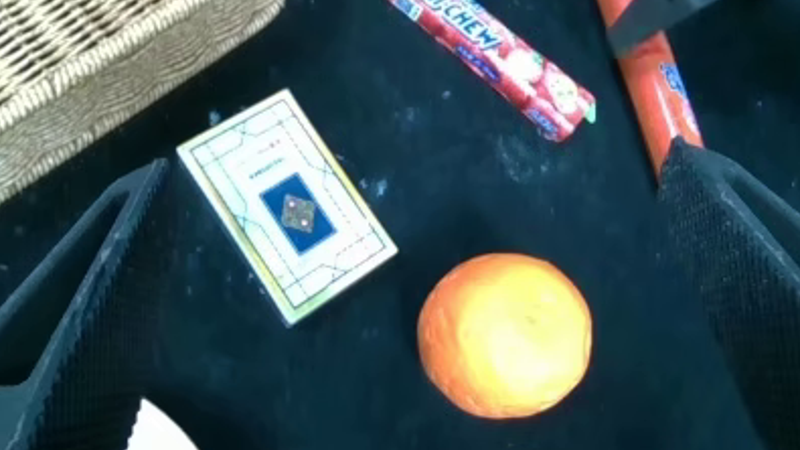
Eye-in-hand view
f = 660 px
1. What's the grasp width for the orange?
~70 millimetres
